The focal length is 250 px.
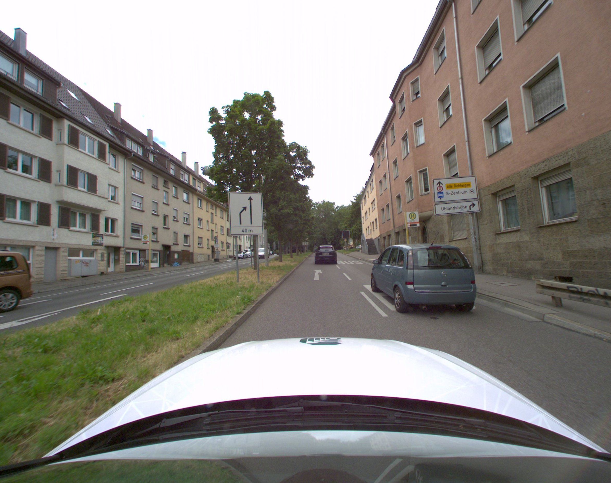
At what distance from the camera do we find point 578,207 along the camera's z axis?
6.22 meters

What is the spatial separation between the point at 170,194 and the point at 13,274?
86.5ft

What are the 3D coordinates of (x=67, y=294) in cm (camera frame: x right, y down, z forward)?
(-1017, 223, 1127)

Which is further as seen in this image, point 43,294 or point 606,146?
point 43,294

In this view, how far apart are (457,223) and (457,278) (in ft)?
29.7

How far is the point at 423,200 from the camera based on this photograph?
14.9m

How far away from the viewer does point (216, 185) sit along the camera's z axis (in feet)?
42.7

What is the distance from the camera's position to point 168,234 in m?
31.0

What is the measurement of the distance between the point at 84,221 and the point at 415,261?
2545 centimetres

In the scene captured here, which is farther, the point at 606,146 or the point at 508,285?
the point at 508,285

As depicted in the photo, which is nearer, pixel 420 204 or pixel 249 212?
pixel 249 212

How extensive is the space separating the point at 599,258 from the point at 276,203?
13214mm

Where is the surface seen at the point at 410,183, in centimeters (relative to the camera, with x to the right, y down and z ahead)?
(730, -399, 1712)

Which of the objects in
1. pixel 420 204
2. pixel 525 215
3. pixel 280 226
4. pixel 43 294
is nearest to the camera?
pixel 525 215

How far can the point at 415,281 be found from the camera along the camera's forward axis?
16.1 ft

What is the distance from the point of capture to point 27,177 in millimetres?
16707

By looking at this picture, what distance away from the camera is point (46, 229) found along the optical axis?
1752 cm

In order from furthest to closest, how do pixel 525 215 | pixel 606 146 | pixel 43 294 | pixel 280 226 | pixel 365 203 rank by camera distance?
pixel 365 203 → pixel 280 226 → pixel 43 294 → pixel 525 215 → pixel 606 146

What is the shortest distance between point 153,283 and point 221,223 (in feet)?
121

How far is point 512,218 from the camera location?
9215 mm

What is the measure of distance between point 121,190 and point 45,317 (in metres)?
22.0

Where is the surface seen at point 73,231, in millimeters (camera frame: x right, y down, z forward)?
(-17006, -744, 19318)

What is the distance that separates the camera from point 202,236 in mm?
39858
